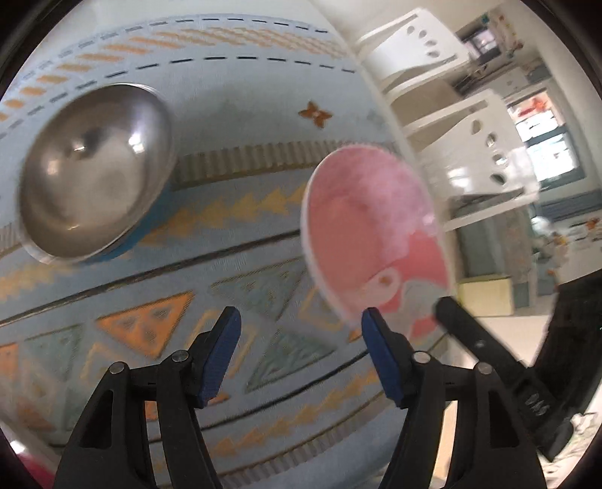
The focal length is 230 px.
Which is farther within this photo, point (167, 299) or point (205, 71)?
point (205, 71)

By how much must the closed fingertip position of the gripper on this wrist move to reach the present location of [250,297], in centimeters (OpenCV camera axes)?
(-3.5, 0.0, 3.5)

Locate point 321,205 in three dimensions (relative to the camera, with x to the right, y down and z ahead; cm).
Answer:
(1.9, -3.9, 19.6)

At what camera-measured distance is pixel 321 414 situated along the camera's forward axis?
0.172m

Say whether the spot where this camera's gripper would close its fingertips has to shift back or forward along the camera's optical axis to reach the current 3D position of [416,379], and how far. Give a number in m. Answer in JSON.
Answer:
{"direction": "back", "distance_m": 0.068}

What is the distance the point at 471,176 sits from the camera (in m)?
0.536

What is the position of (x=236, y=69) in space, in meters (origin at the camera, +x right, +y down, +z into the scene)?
(-0.069, -0.200, 0.190)

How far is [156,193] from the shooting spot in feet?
0.316

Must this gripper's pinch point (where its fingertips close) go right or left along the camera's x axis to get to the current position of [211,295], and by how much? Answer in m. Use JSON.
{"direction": "left", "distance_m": 0.061}

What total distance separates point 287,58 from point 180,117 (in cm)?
17.3

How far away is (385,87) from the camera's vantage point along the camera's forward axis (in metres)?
0.742

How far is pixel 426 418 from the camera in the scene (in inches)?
1.73

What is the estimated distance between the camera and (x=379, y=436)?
0.637ft

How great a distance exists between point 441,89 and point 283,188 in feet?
12.378

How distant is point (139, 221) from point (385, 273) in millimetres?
203

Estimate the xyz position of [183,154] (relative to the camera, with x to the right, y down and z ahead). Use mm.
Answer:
(-93, -78, 158)

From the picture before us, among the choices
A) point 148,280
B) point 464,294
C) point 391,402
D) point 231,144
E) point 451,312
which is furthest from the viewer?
point 464,294

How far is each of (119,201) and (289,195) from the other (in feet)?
0.461

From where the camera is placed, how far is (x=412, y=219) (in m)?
0.204

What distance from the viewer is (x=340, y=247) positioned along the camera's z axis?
0.667 ft

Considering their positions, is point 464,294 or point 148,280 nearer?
point 148,280

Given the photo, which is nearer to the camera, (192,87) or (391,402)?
(192,87)

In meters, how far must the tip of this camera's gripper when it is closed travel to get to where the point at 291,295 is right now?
0.049

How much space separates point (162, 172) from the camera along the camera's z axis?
0.099 m

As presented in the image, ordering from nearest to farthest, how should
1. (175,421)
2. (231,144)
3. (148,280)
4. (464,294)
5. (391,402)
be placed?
(175,421), (148,280), (231,144), (391,402), (464,294)

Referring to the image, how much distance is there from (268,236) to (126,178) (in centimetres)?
12.6
